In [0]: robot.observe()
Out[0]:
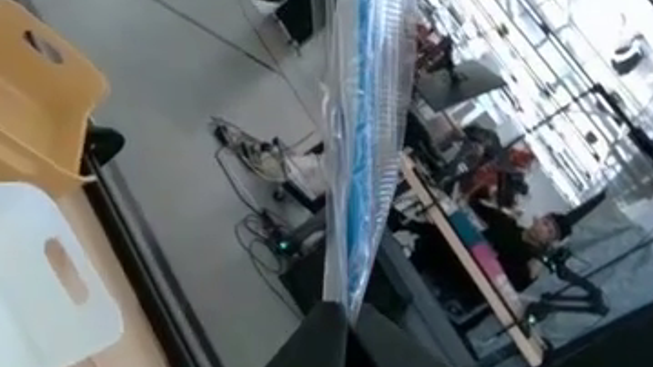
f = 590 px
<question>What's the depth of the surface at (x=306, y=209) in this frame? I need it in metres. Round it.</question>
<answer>Roughly 3.9 metres from the viewpoint.</answer>
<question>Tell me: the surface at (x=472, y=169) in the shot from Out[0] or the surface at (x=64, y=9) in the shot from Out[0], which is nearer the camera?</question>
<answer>The closer one is the surface at (x=64, y=9) in the shot from Out[0].</answer>
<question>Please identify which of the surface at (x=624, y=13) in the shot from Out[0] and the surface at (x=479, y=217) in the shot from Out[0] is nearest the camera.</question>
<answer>The surface at (x=479, y=217) in the shot from Out[0], by the look of it.</answer>
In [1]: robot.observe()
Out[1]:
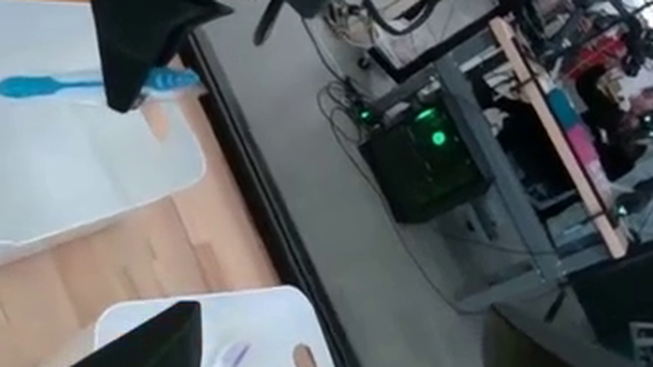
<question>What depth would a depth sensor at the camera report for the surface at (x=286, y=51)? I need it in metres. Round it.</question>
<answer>It's about 3.1 metres away.</answer>
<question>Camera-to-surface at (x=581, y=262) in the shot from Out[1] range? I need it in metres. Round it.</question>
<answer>Maybe 3.1 metres.</answer>
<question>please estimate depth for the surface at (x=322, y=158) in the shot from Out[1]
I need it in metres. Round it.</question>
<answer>It's about 2.8 metres away.</answer>
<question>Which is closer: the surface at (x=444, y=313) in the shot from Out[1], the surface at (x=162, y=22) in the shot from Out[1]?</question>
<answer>The surface at (x=162, y=22) in the shot from Out[1], by the look of it.</answer>
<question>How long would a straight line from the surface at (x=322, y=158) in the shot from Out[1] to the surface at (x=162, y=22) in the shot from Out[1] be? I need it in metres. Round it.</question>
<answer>That's roughly 2.5 metres.</answer>
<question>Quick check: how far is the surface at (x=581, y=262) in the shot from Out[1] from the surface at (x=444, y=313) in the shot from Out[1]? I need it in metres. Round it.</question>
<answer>About 0.7 metres apart.</answer>
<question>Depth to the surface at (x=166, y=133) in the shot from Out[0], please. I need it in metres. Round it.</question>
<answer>3.1 metres, roughly.</answer>
